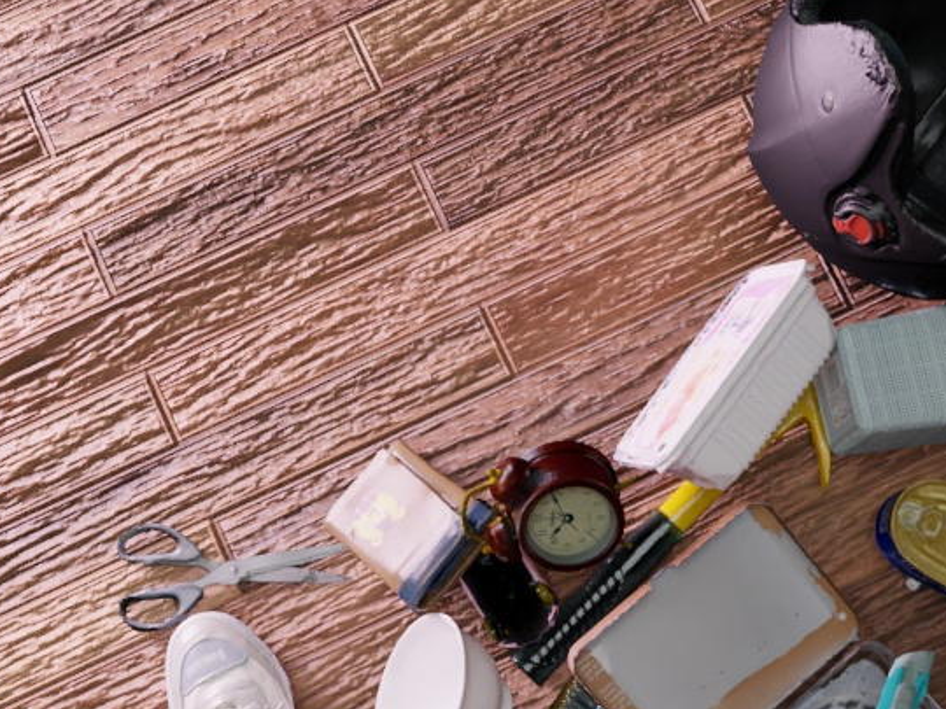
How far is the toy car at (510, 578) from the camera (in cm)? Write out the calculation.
Edges: (463, 512), (538, 637)
Actual size ≈ 10.5 cm
Size in pixels = √((538 - 463)² + (637 - 512)²) = 146 px
Focal length ≈ 1610 px
Depth = focal length · actual size / size in pixels = 1610 · 10.5 / 146 = 115.8 cm
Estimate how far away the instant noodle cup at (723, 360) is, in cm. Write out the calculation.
Edges: (804, 260), (649, 470)
Actual size ≈ 18.1 cm
Size in pixels = √((804 - 649)² + (470 - 260)²) = 261 px
Depth = focal length · actual size / size in pixels = 1610 · 18.1 / 261 = 111.7 cm
